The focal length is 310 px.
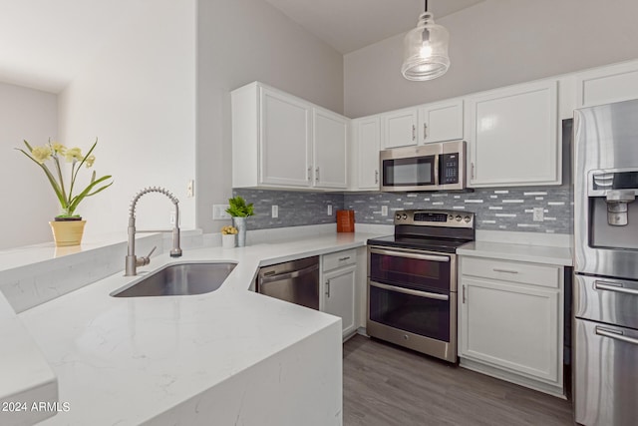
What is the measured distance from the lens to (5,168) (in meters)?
4.45

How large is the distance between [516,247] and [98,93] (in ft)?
15.4

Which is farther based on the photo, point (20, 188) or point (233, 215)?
point (20, 188)

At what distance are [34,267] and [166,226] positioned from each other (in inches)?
67.0

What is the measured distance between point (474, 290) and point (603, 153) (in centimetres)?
112

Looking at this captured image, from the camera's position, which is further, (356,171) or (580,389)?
(356,171)

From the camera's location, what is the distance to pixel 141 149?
3.01m

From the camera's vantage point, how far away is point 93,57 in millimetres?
3793

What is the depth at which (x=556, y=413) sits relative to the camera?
1.83 meters

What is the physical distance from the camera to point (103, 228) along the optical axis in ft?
12.4

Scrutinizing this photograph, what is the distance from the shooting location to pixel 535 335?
2012mm

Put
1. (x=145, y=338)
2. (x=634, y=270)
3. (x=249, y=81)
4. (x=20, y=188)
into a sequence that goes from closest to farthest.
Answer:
(x=145, y=338), (x=634, y=270), (x=249, y=81), (x=20, y=188)

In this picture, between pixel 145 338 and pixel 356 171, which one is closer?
pixel 145 338

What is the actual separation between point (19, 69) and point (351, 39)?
171 inches

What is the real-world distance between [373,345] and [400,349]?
22 cm

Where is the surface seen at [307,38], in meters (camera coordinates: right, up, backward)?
(-0.12, 1.87, -3.35)

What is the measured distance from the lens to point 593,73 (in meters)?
2.04

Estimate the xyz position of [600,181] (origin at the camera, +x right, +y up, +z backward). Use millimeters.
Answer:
(1506, 171, -1666)

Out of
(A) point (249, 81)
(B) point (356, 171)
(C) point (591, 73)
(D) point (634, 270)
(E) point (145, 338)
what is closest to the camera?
(E) point (145, 338)

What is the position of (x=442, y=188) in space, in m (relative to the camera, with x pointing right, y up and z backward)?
(1.02, 0.21, -2.59)

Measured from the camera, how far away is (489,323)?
7.13ft

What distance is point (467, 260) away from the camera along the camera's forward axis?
2.25m

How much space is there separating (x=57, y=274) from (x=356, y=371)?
1893 millimetres
